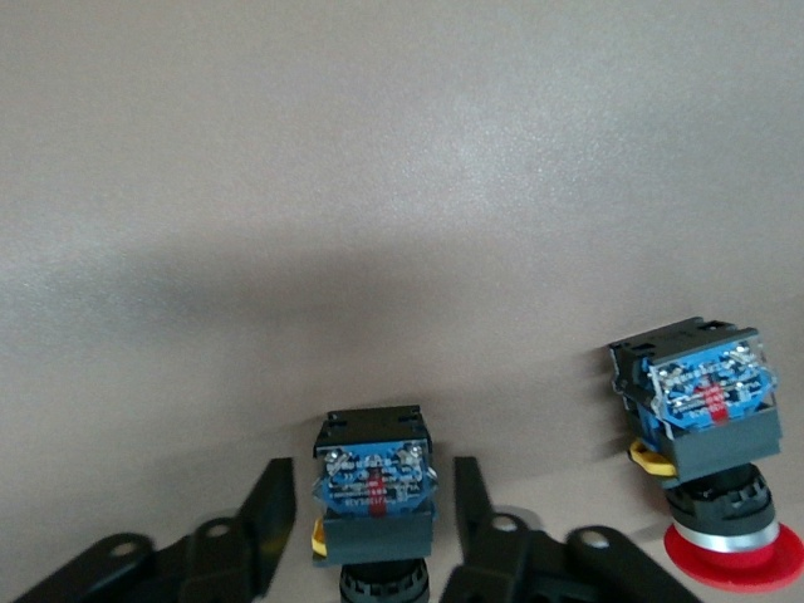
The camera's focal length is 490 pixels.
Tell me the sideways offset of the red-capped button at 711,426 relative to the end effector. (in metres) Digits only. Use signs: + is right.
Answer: 0.098
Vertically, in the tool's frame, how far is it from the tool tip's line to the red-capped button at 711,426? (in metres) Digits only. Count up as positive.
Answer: 0.027
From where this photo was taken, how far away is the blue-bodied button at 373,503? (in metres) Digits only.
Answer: 0.141
